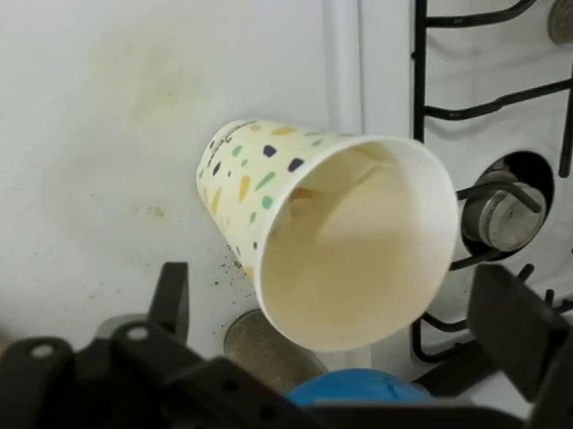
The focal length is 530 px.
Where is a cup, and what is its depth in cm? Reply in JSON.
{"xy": [331, 202], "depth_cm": 26.8}
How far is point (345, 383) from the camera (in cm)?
22.0
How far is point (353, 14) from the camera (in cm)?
28.6
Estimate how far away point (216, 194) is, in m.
0.243
